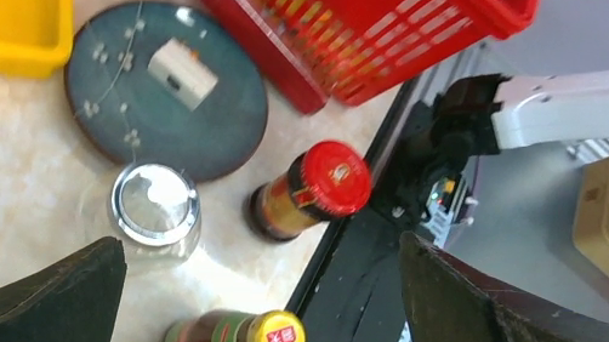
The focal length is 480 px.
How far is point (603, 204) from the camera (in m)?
0.689
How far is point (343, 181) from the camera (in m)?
0.397
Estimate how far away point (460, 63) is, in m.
0.740
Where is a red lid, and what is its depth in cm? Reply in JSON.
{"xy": [337, 176], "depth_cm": 39.6}
